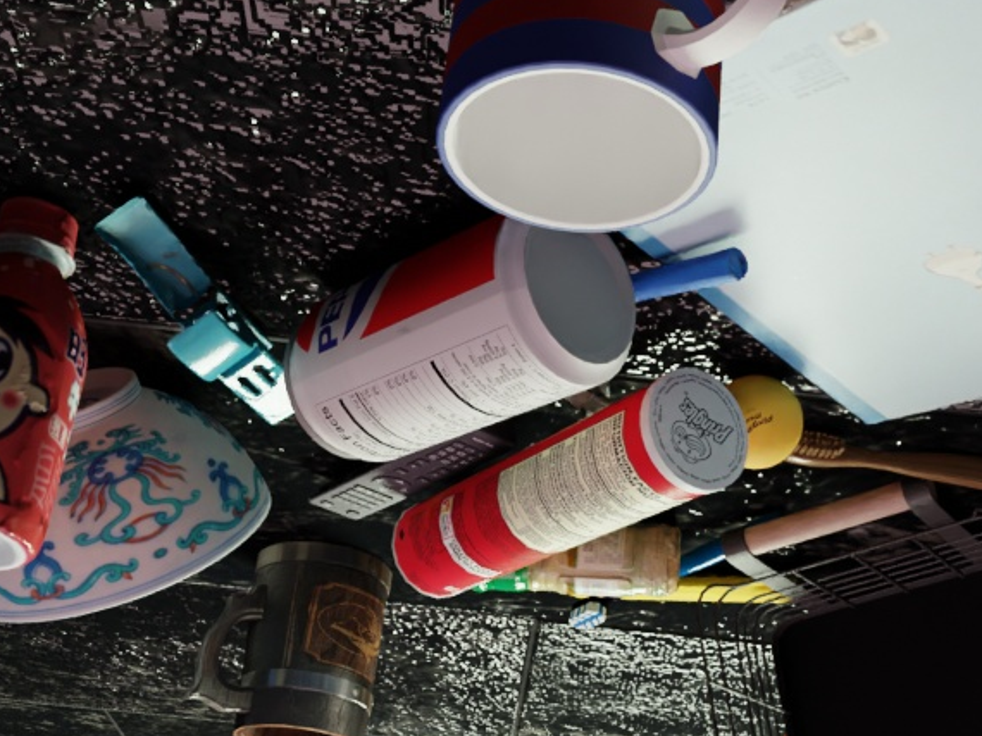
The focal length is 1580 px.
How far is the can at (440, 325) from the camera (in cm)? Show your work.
Edges: (288, 396), (630, 271)
Real size parallel to the image plane ≈ 13.8 cm
Size in the image = √((630 - 288)² + (396 - 271)²) = 364 px
Depth = focal length · real size / size in the image = 1580 · 13.8 / 364 = 59.9 cm
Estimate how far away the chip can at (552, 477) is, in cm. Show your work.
Edges: (401, 575), (740, 407)
Real size parallel to the image plane ≈ 17.2 cm
Size in the image = √((740 - 401)² + (575 - 407)²) = 378 px
Depth = focal length · real size / size in the image = 1580 · 17.2 / 378 = 71.9 cm
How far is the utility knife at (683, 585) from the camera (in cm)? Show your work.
Edges: (533, 585), (801, 590)
Real size parallel to the image plane ≈ 15.3 cm
Size in the image = √((801 - 533)² + (590 - 585)²) = 268 px
Depth = focal length · real size / size in the image = 1580 · 15.3 / 268 = 90.2 cm
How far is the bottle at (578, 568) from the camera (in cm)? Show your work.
Edges: (475, 588), (677, 584)
Real size parallel to the image plane ≈ 10.7 cm
Size in the image = √((677 - 475)² + (588 - 584)²) = 202 px
Depth = focal length · real size / size in the image = 1580 · 10.7 / 202 = 83.7 cm
